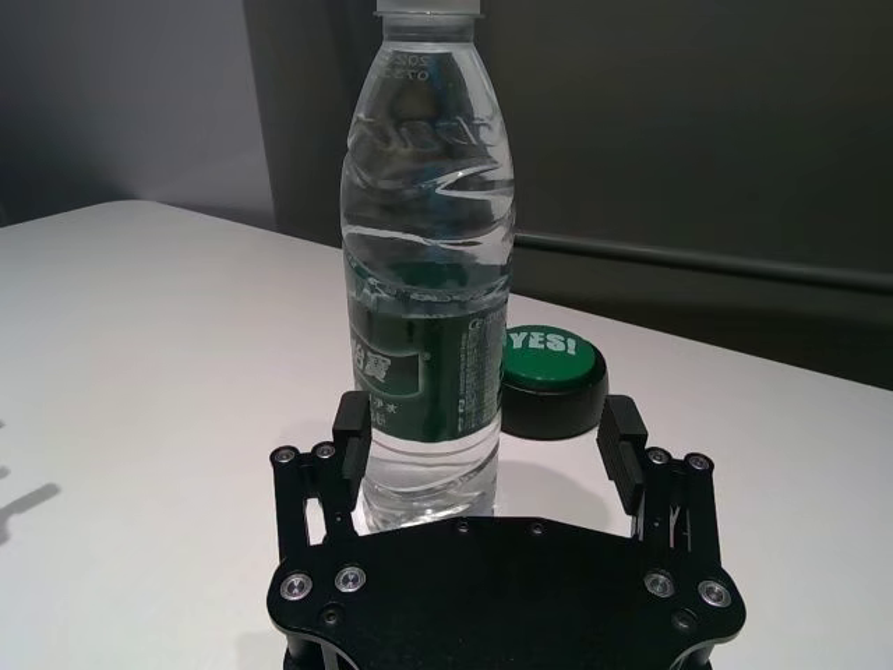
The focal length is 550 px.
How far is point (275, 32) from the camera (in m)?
0.602
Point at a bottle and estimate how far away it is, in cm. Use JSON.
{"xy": [426, 177], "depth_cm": 17.4}
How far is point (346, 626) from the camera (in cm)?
9.6
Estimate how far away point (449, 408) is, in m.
0.212
